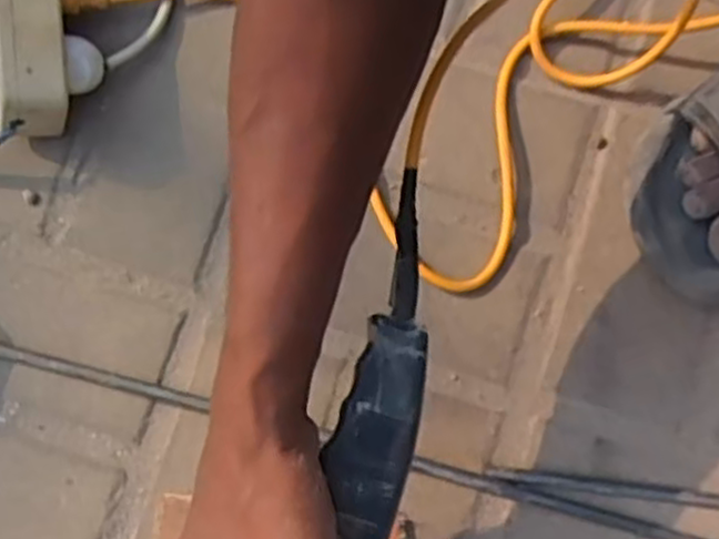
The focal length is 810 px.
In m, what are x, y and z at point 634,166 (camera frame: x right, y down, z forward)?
(0.168, -0.062, 0.534)

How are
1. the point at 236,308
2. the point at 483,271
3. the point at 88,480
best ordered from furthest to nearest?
1. the point at 483,271
2. the point at 88,480
3. the point at 236,308

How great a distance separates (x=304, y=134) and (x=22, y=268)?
0.895 feet

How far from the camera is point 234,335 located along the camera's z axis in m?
0.335

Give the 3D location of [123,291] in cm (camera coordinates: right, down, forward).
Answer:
(-15.3, 1.4, 51.1)

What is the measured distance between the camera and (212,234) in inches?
20.45

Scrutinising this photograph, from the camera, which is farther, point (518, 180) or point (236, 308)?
point (518, 180)

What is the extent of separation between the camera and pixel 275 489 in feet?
1.056

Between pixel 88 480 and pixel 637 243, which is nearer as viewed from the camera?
pixel 88 480

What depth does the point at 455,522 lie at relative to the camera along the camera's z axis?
0.498 m

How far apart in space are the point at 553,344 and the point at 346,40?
282 millimetres

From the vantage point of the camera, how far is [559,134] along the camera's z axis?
1.831ft

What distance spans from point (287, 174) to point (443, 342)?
0.228 m

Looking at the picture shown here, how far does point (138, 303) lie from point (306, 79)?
0.245 meters

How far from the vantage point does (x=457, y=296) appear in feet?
1.733

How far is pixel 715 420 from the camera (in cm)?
52.5

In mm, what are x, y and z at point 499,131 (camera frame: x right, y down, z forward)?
(89, -88, 550)

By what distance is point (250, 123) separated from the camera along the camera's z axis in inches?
13.06

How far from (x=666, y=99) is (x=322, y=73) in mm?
328

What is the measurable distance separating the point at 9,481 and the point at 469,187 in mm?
349

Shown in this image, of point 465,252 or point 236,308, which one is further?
point 465,252

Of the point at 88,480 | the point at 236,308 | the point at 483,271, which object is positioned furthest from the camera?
the point at 483,271

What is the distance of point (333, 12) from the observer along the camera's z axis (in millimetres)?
314
